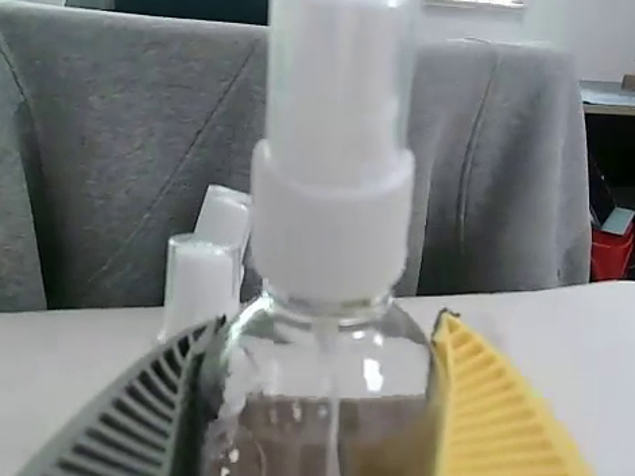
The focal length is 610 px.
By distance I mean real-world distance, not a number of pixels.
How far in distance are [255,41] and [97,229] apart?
191 mm

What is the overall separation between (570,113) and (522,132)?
0.176 feet

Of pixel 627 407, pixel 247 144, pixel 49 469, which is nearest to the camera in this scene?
pixel 49 469

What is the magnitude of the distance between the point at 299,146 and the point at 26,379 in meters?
0.33

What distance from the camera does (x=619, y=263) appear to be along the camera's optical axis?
1.51 m

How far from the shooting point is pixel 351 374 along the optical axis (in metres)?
0.10

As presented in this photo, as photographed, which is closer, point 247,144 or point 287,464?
point 287,464

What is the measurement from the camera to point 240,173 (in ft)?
1.51

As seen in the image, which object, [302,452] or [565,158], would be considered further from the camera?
[565,158]

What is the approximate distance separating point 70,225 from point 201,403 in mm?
412

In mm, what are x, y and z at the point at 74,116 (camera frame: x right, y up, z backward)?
(-178, 89, -438)

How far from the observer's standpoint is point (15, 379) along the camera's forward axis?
0.35 m

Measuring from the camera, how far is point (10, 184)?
0.45m

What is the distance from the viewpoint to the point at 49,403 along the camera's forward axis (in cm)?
33.3

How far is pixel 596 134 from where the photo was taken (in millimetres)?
2020

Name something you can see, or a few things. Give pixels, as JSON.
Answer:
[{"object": "clear bottle", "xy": [322, 418]}]

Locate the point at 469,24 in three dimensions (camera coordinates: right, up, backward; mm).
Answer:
(588, 823, -2342)

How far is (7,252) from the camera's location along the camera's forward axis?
17.90 inches
